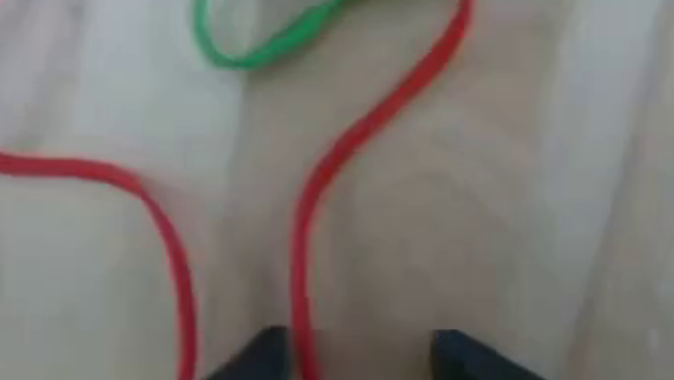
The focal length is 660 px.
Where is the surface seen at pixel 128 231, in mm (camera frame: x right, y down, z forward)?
(-32, 6, 98)

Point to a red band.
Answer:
(41, 166)

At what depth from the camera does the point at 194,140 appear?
96 mm

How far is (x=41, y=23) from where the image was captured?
0.318 feet

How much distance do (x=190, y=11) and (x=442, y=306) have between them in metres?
0.055

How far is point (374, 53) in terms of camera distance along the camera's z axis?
3.64 inches

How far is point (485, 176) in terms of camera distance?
92 millimetres

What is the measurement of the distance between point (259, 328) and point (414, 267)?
0.98 inches

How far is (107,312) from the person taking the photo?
0.325 feet

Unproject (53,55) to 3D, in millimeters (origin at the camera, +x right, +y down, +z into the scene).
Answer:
(-42, -20, 97)

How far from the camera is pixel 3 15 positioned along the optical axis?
97 millimetres

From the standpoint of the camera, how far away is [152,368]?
0.099 metres

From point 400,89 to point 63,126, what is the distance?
0.050 m

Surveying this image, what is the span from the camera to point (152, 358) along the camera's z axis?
0.324ft

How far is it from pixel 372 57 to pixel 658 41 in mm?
37
